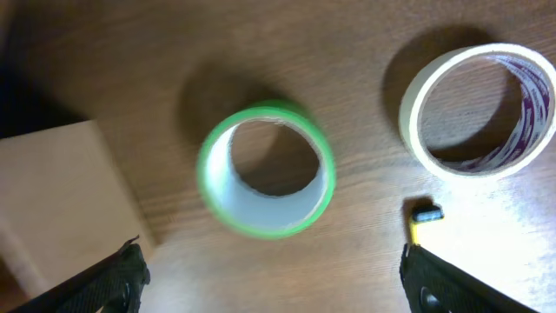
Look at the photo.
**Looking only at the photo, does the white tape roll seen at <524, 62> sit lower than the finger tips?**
No

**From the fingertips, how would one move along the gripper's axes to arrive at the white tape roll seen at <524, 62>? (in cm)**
Right: 15.3cm, up: 5.2cm and forward: 11.1cm

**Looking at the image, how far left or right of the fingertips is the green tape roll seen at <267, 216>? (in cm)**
Left: 0.7cm

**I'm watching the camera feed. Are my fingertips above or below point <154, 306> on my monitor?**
Above

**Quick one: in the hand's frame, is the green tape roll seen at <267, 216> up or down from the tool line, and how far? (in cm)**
Down: 6.0cm

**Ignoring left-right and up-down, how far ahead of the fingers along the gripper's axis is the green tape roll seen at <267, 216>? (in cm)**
Around 10.4cm

